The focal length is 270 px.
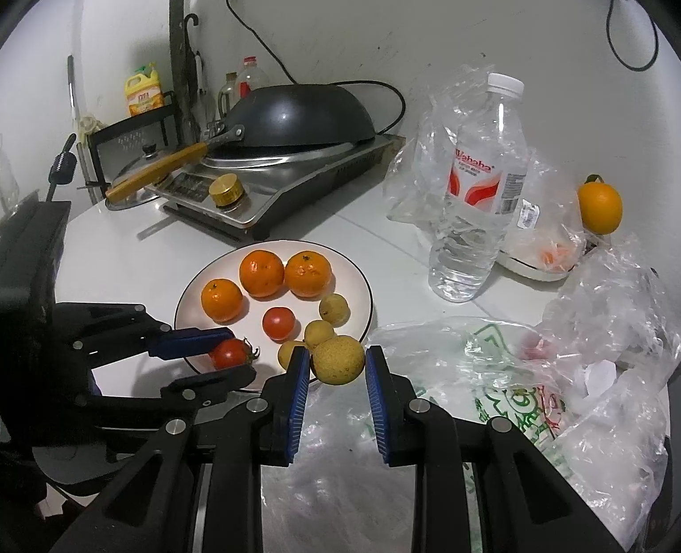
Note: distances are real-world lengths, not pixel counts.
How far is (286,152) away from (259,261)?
0.217 metres

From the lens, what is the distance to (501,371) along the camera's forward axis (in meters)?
0.182

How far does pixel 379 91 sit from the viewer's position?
50.5 centimetres

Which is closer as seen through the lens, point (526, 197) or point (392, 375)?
point (392, 375)

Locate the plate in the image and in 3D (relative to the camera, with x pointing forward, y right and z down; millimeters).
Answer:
[354, 276], at (259, 13, 0)

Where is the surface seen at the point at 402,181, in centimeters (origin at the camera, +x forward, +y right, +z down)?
(35.1, 8.4, -13.0)

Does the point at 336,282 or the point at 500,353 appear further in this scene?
the point at 336,282

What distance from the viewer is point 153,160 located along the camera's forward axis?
1.729 feet

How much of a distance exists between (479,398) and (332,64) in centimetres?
70.9

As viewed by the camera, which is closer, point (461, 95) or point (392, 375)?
point (392, 375)

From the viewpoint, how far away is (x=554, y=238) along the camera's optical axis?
0.255 meters

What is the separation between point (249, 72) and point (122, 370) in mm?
699

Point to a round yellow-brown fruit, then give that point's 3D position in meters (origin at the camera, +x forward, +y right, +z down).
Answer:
(338, 362), at (0.116, -0.001, 0.038)

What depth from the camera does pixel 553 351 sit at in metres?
0.164

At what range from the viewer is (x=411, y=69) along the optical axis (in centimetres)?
43.6

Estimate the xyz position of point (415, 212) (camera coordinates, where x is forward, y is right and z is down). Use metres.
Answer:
(0.381, 0.109, -0.094)

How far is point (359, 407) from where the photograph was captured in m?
0.182

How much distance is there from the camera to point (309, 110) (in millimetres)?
378

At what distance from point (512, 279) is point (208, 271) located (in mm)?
361
